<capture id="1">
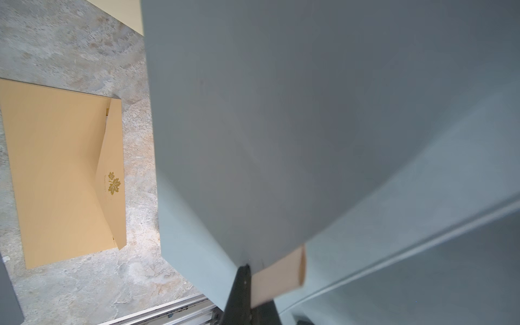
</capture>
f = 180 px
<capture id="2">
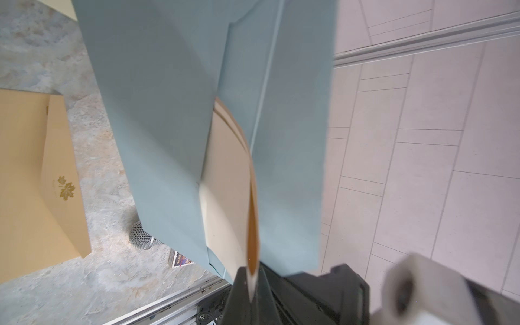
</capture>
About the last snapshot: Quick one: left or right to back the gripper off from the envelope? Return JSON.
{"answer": "right"}
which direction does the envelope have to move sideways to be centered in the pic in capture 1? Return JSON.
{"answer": "right"}
